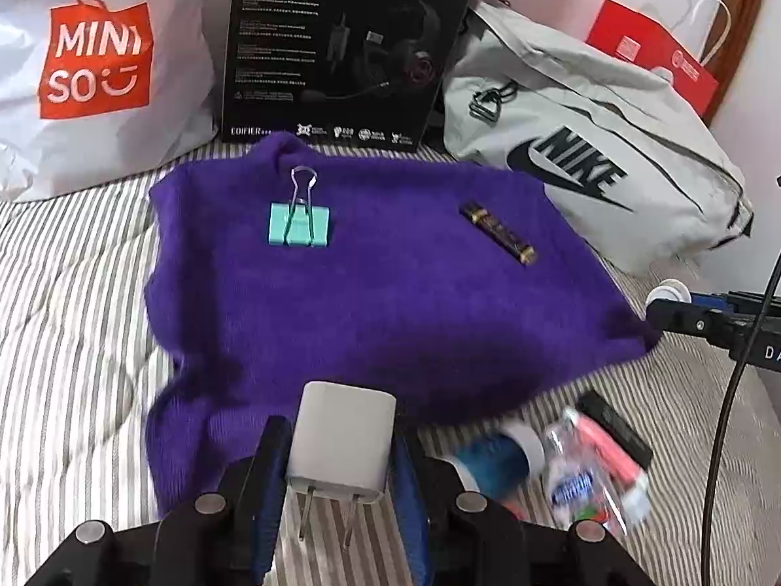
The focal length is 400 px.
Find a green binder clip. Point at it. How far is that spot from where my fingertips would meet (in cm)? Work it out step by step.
Where the fingertips would meet: pixel (337, 430), depth: about 13.1 cm
Green binder clip: pixel (291, 226), depth: about 27.5 cm
Ahead = object depth - fingertip depth = 27.5 - 13.1 = 14.4 cm
Right of the fingertips: about -3.3 cm
Down from the fingertips: about -10.4 cm
Total distance = sqrt(ahead^2 + right^2 + down^2) = sqrt(14.4^2 + (-3.3)^2 + (-10.4)^2) = 18.1 cm
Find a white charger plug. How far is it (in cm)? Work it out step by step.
Location: (342, 436)
Edge pixels: (289, 456), (386, 472)
Apparent size = sqrt((386 - 289)^2 + (472 - 456)^2) = 98 px
Real size: about 2.6 cm
Depth = focal length * real size / apparent size = 400 * 2.6 / 98 = 10.6 cm
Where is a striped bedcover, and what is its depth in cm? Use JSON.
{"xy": [48, 365], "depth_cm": 19.7}
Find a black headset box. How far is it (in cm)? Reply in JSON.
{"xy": [345, 14], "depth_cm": 26.9}
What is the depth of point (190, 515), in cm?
6.9
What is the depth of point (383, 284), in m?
0.273
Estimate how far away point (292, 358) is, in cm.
22.7
